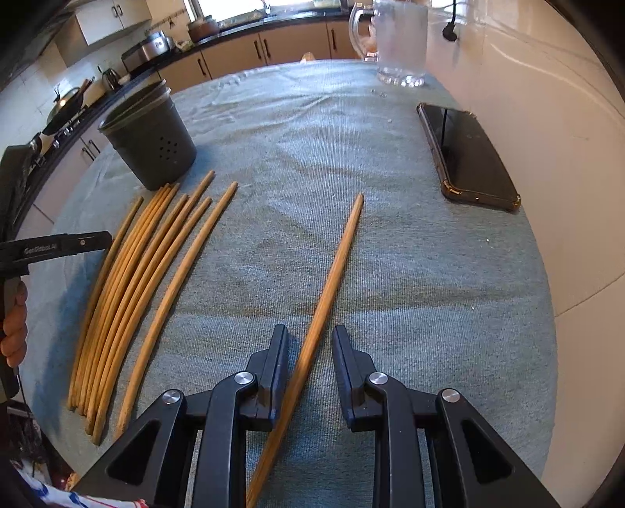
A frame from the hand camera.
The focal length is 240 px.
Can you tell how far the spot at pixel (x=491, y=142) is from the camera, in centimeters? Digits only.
17.4
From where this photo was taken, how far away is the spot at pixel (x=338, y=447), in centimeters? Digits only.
10.0
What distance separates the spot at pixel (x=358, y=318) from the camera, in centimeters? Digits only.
13.2
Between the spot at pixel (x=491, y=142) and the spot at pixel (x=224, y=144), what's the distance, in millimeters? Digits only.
297
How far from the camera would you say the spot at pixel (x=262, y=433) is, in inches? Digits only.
4.2
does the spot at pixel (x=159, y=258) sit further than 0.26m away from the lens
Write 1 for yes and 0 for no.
0
